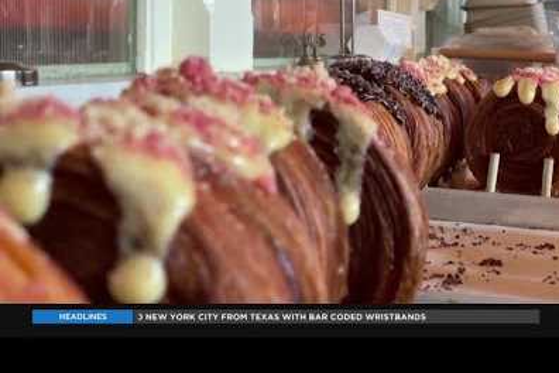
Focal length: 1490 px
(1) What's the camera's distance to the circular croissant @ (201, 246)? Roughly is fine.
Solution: The camera is 48 centimetres from the circular croissant @ (201, 246).
